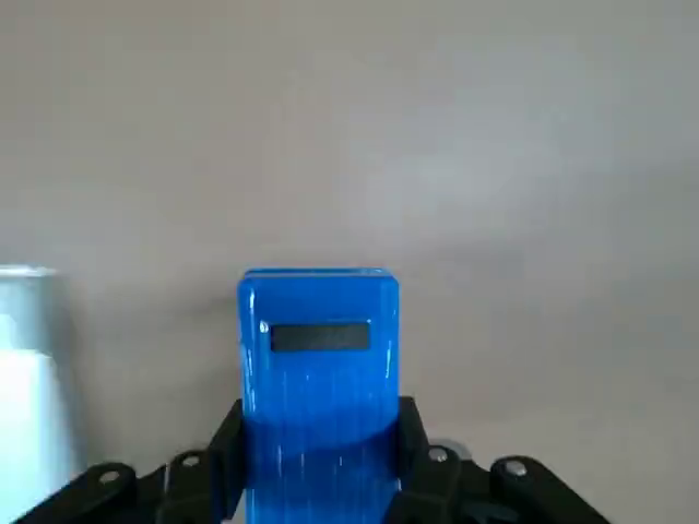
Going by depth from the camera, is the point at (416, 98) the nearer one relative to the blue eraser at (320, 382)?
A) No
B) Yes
A)

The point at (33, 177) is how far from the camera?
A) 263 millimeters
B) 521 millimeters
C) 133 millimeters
A)

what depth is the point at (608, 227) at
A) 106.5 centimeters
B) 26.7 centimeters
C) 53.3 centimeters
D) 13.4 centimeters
B)

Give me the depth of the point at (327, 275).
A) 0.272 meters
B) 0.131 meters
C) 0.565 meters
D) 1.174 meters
B)

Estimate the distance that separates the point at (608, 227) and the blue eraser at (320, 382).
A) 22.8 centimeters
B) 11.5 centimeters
A)

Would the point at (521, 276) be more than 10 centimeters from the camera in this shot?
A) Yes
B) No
A)

